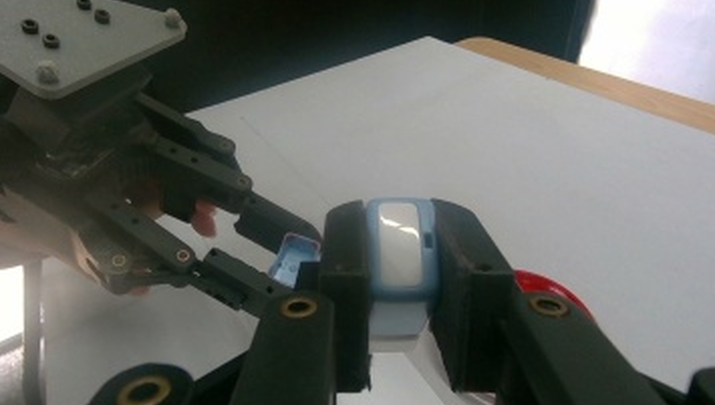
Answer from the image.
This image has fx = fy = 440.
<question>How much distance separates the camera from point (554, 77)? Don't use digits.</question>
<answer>twenty inches</answer>
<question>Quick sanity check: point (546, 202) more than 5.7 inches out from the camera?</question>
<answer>yes</answer>
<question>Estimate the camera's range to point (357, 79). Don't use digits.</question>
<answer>twenty inches</answer>
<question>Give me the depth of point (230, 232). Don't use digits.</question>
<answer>thirteen inches</answer>
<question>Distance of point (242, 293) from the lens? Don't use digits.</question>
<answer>seven inches</answer>
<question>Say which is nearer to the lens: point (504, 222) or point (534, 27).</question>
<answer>point (504, 222)</answer>
